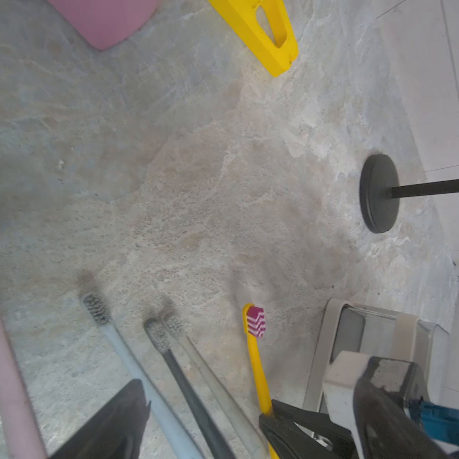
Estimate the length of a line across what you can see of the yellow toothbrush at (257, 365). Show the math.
Actual size ≈ 9.1 cm
Opposite edges: (252, 304), (262, 412)
Size in the image = √((262 - 252)² + (412 - 304)²) = 108 px
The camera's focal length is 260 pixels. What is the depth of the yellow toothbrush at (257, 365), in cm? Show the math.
Distance from the camera = focal length · actual size / size in the image = 260 · 9.1 / 108 = 21.9 cm
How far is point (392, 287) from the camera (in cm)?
44.6
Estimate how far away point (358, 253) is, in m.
0.37
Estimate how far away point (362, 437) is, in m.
0.09
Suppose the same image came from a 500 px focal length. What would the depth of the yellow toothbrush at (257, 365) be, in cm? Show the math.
Distance from the camera = focal length · actual size / size in the image = 500 · 9.1 / 108 = 42.1 cm
